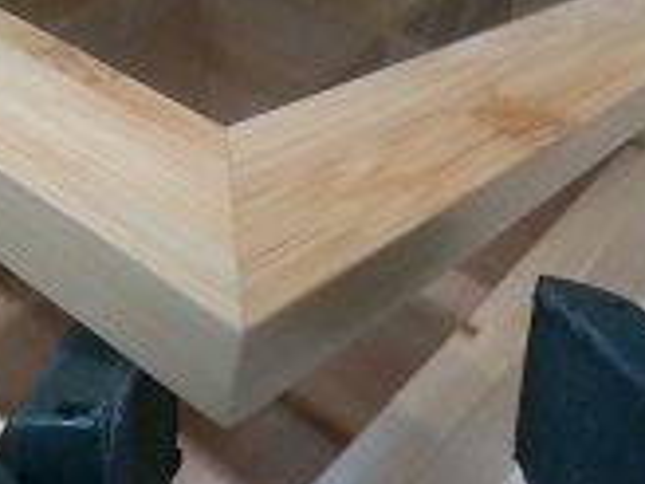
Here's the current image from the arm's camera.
Q: Given pixel column 375, row 116 and the lid at column 222, row 206, return the one closer to the camera.
A) the lid at column 222, row 206
B) pixel column 375, row 116
A: A
Q: Estimate depth: pixel column 639, row 104.
A) 164 mm
B) 94 mm
A: A
Q: From where the camera stands, is pixel column 143, row 202 or pixel column 265, row 96 closer?
A) pixel column 265, row 96
B) pixel column 143, row 202
A: B
Q: Estimate the real-world distance between pixel column 639, row 104 and pixel column 375, row 116.
A) 22 mm
B) 73 mm
C) 40 mm
D) 132 mm
A: B
